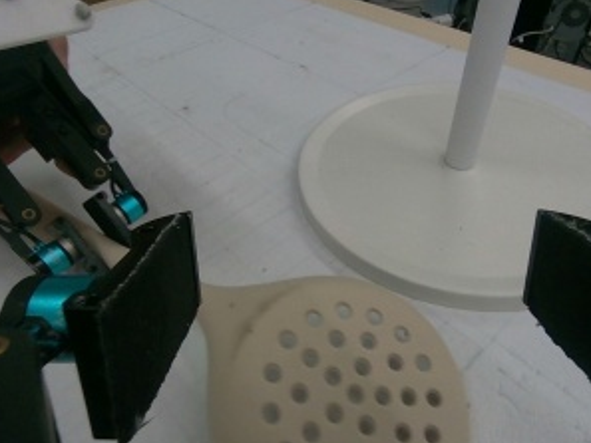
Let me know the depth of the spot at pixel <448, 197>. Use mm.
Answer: I'd estimate 250 mm.
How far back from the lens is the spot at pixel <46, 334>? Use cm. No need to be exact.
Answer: The spot at pixel <46, 334> sits about 7 cm away.
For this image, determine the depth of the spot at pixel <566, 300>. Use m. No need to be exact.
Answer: Roughly 0.09 m from the viewpoint.
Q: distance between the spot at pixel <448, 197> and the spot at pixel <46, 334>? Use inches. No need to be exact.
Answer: 9 in or so.
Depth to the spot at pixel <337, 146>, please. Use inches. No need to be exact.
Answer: About 12 in.
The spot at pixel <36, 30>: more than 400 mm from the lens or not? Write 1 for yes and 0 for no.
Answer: 0
